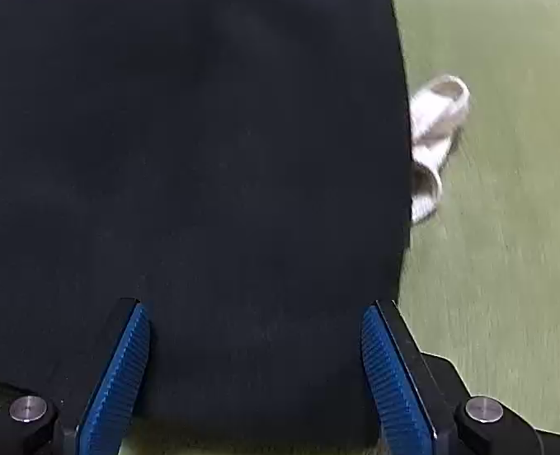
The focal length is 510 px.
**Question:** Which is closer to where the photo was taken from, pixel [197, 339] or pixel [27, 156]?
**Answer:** pixel [197, 339]

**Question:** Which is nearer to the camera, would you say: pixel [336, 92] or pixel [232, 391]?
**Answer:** pixel [232, 391]

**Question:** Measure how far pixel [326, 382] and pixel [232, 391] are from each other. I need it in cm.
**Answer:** 2.4 cm

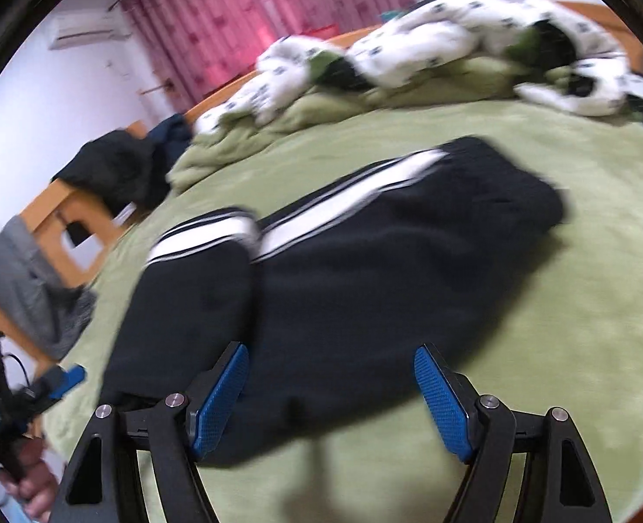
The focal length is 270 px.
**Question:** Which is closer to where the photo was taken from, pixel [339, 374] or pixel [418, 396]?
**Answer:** pixel [418, 396]

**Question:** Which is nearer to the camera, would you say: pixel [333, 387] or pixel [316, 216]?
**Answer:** pixel [333, 387]

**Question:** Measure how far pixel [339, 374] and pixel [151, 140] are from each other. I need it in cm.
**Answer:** 119.4 cm

